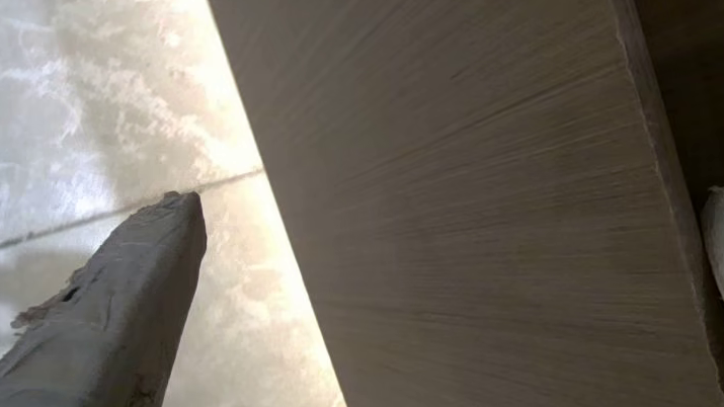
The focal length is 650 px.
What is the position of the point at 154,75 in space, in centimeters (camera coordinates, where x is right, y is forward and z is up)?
(-16.1, 52.9, 9.9)

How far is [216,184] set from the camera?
535 mm

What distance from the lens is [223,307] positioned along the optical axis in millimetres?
525

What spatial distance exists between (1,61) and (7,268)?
5.90 inches

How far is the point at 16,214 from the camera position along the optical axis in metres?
0.487

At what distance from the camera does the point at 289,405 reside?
53.3 cm

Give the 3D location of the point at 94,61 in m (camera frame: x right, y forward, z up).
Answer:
(-0.201, 0.516, 0.106)

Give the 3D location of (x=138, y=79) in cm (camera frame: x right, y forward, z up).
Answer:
(-17.2, 52.5, 9.5)

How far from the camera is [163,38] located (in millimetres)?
534

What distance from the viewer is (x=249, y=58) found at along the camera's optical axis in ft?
0.965

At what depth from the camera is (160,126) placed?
526 millimetres

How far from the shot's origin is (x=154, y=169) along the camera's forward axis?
521 mm

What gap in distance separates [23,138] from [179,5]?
156mm

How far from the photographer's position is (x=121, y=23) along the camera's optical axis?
0.524 meters

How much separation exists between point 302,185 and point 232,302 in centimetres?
27.6

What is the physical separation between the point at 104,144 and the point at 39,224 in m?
0.075

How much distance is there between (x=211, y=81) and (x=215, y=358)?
0.728ft
